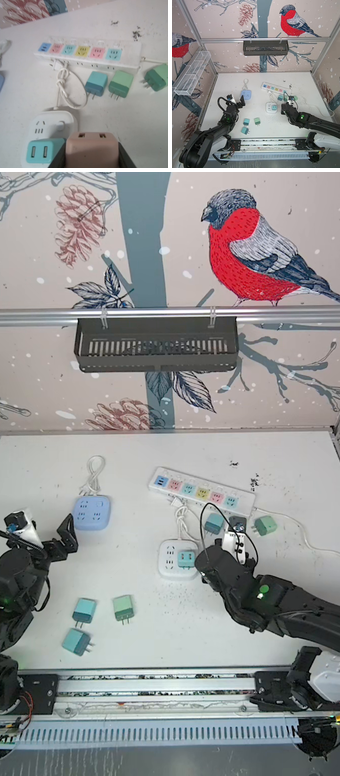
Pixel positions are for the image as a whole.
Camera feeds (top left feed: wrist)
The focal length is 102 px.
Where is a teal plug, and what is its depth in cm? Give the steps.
Location: (96, 83)
Edge pixels: (92, 93), (100, 72)
Size in pixels = sqrt((100 - 92)^2 + (93 - 72)^2) = 22 px
Real size ≈ 4.9 cm
Distance from the camera = focal length * real size / size in pixels = 102 * 4.9 / 22 = 22.7 cm
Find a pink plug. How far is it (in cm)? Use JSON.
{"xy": [91, 155], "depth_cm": 7.6}
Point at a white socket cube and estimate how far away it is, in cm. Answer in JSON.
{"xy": [54, 122], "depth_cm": 20.1}
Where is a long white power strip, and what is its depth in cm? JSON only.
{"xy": [88, 51], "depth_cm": 26.7}
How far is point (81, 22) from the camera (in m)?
0.386
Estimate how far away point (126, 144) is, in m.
0.189
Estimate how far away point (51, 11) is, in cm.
47.2
